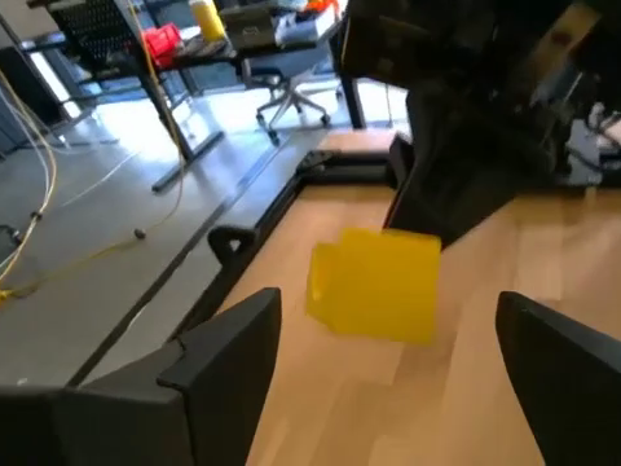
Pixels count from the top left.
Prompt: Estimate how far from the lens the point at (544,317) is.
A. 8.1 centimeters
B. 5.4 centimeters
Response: A

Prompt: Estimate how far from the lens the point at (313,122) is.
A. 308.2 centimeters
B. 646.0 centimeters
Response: A

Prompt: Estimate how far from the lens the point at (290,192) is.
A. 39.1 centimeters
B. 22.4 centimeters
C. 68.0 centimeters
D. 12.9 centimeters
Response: C

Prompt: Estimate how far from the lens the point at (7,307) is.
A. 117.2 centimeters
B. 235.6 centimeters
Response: B

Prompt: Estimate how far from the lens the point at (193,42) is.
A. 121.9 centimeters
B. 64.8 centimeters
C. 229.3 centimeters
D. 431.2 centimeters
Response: C

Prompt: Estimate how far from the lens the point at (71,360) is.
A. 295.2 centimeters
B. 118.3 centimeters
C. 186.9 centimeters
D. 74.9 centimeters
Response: C

